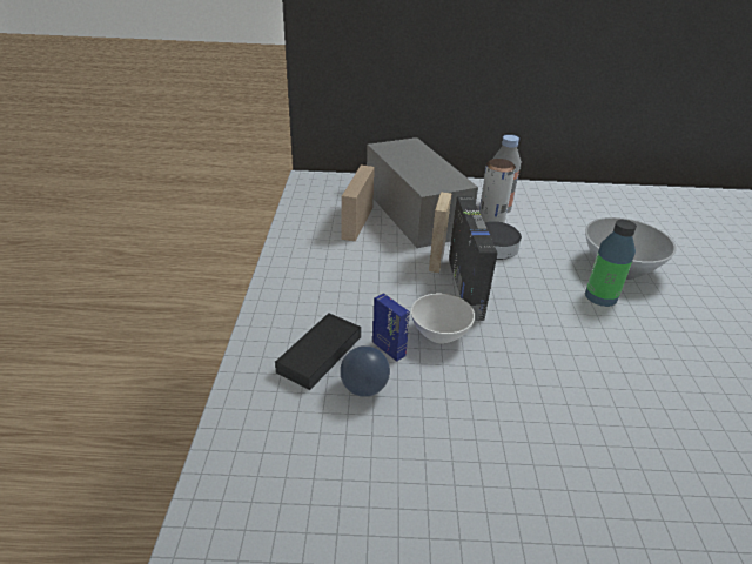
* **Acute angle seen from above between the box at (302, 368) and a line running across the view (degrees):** 59
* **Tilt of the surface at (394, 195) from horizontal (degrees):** 90
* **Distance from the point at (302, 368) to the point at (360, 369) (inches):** 4
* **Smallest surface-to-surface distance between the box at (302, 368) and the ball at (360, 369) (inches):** 1
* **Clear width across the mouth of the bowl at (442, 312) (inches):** 3
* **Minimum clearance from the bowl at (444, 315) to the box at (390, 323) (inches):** 1
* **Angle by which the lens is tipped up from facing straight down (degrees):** 54
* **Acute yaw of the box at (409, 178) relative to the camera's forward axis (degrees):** 24
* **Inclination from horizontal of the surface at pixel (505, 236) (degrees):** 1
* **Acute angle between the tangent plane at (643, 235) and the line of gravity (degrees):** 28
